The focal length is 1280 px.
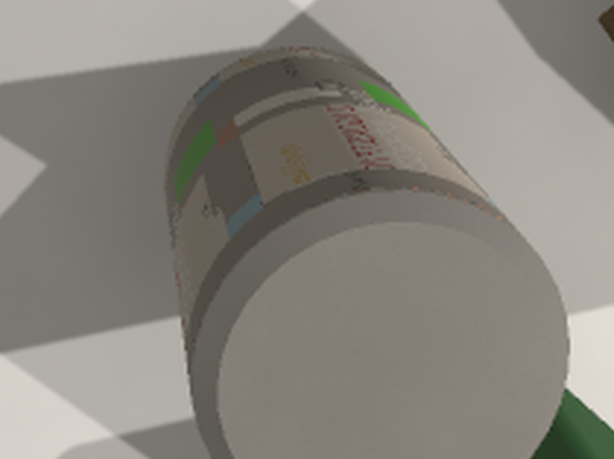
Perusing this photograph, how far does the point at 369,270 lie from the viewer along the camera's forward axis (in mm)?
206

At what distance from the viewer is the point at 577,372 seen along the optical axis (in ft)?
1.180

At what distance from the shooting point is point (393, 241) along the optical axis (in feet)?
0.673

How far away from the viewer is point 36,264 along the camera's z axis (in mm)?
326

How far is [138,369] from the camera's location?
1.116 feet

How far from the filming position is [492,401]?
0.218 m

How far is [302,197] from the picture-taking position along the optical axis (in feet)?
0.695

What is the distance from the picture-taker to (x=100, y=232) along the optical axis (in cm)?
32.6

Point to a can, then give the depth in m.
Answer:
(352, 302), 0.208 m
